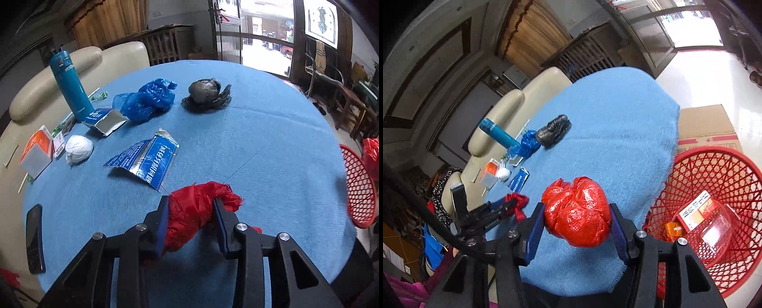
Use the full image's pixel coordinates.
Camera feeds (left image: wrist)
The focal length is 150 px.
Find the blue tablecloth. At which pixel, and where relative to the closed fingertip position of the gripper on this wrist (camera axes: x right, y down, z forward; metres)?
[260,147], offset (0.105, -0.057, 0.063)

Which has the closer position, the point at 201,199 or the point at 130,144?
the point at 201,199

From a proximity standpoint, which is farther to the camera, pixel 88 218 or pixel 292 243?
pixel 88 218

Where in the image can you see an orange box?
(38, 151)

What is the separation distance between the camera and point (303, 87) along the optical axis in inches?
63.04

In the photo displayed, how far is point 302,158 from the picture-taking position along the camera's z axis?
170mm

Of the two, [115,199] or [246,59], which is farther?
[246,59]

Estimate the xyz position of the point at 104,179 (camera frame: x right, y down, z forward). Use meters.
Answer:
(-0.127, 0.024, 0.192)

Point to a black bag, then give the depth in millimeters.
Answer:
(206, 95), 228 millimeters

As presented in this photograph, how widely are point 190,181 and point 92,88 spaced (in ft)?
2.252

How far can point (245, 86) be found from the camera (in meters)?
0.327

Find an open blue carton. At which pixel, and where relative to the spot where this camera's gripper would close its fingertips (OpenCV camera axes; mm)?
[104, 121], offset (-161, -114, 105)

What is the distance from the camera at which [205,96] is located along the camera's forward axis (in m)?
0.228

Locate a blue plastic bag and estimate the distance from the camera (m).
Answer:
(147,99), 0.238 m

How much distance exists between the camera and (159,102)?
24.7cm

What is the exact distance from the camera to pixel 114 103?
207 millimetres

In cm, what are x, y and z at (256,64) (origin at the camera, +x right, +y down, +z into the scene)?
(122.8, -178.3, 200.5)

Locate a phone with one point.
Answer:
[35,239]

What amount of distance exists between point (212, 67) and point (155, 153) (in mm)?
448

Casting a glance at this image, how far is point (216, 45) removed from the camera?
118.8 cm

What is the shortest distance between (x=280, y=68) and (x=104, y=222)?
3.018m

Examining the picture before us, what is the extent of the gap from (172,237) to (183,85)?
1.225 feet

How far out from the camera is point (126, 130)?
26.0 centimetres
